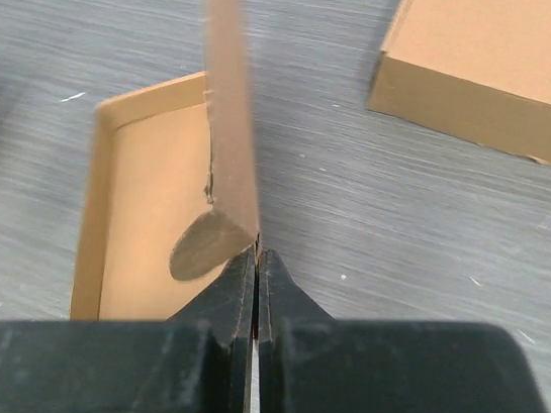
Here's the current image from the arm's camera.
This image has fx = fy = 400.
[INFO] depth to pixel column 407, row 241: 30.6 centimeters
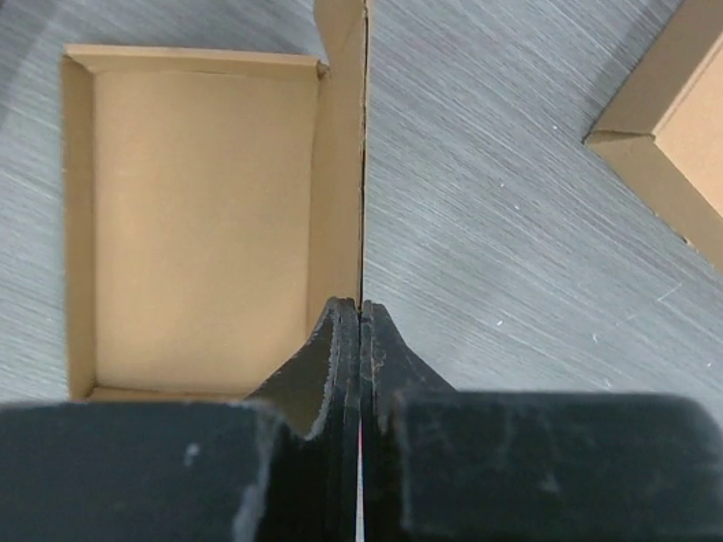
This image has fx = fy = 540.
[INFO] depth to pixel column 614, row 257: 43.2 centimeters
